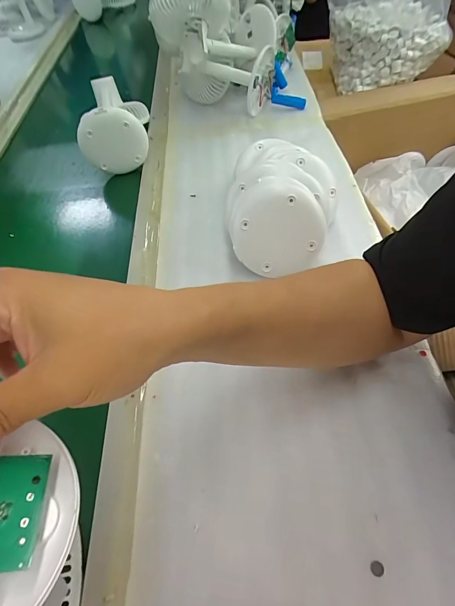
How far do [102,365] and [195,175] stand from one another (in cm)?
50.2

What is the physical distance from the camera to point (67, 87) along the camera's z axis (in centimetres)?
137.6

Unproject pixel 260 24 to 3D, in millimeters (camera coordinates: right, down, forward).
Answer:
(68, -576, 704)

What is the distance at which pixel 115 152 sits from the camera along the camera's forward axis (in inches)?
22.46

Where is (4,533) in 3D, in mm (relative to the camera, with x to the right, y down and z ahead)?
(-90, 93, 137)

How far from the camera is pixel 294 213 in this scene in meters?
0.383

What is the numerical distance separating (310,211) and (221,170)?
0.840 feet

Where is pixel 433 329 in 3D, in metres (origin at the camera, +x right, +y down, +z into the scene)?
(0.178, 0.022, 0.293)

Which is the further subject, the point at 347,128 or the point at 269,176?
the point at 347,128

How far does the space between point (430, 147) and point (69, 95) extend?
4.431 feet

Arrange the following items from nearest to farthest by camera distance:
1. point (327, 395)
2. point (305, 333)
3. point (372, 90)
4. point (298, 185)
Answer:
point (305, 333) < point (327, 395) < point (298, 185) < point (372, 90)

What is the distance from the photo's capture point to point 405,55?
733 millimetres

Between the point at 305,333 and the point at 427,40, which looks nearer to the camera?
the point at 305,333

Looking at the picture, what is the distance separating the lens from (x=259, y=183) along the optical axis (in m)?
0.393

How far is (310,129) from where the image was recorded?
610 mm

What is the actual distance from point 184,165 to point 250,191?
26.4 centimetres

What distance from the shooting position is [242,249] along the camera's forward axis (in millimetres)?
409

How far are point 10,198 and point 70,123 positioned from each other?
2.975 ft

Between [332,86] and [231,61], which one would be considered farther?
[332,86]

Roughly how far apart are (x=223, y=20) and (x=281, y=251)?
1.700 ft

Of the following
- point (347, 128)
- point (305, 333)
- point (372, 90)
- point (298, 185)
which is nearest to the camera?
point (305, 333)

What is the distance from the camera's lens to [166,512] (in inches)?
11.12

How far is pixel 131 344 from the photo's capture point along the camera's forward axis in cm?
16.2
